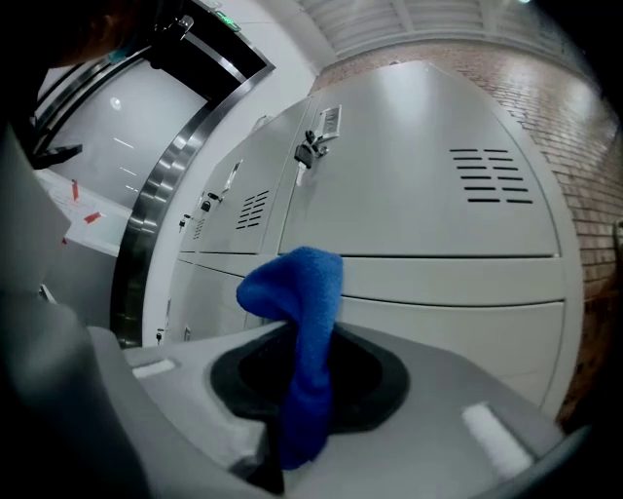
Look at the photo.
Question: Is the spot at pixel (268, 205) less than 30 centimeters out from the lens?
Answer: yep

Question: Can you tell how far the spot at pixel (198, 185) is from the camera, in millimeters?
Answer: The depth is 552 millimeters.

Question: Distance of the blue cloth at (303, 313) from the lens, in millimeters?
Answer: Looks like 95 millimeters.

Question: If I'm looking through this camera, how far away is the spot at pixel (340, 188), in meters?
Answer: Depth: 0.146 meters.

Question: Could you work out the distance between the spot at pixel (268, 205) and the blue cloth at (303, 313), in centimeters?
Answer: About 16.5 centimeters, straight-line.

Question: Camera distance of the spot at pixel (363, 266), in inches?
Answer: The camera is 4.4 inches from the spot at pixel (363, 266).

